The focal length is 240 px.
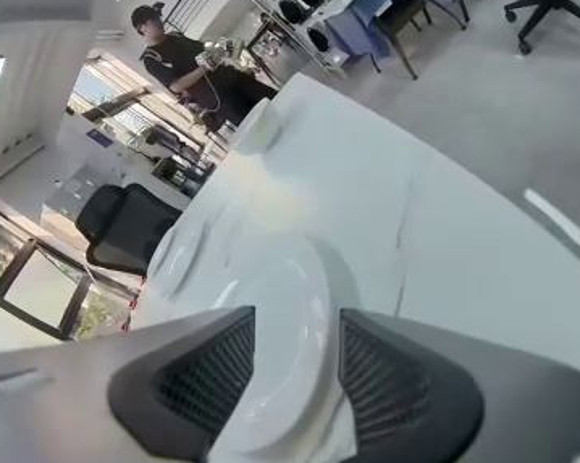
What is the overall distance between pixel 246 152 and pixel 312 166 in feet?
0.551

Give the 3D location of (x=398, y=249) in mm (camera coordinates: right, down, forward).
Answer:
(56, 10, 121)

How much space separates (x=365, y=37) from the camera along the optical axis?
1110mm

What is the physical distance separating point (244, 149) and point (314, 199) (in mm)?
198

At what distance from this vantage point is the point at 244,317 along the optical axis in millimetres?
96

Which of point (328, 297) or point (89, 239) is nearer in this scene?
point (328, 297)

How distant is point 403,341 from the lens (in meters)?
0.071

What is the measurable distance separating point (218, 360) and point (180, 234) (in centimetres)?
56.1

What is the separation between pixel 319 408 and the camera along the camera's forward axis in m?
0.113

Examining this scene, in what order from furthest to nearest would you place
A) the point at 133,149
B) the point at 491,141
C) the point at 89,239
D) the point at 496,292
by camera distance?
1. the point at 133,149
2. the point at 89,239
3. the point at 491,141
4. the point at 496,292

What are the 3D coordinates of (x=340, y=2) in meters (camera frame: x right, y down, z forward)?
(0.332, -1.516, 1.179)

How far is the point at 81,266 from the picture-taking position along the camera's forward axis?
2.627 meters

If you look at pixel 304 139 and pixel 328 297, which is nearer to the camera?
pixel 328 297

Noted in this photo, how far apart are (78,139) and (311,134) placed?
4.688 metres

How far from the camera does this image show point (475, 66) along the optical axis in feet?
3.089

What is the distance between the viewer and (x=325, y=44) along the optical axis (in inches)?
73.08

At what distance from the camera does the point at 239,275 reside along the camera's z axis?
24.3cm

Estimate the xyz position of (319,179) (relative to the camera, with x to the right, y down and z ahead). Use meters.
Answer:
(0.026, -0.045, 0.211)

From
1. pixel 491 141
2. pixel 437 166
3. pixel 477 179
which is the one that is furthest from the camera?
pixel 491 141

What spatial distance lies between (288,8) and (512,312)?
8.299 feet

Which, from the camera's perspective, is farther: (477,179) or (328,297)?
(328,297)

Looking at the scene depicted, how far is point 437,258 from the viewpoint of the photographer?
102 millimetres

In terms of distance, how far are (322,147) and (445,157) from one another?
0.443 feet
